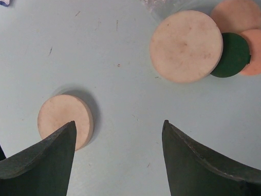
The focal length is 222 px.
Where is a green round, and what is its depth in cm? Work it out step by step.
Location: (233, 55)
Edges: (227, 77), (239, 35)
Size in the image = √((239 − 227)² + (77 − 35)²) = 44 px
Physical size ≈ 4.9 cm
Distance from the camera = focal length × physical size ÷ size in the image = 222 × 4.9 ÷ 44 = 24.7 cm
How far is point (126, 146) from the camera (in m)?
0.311
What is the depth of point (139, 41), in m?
0.306
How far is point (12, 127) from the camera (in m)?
0.370
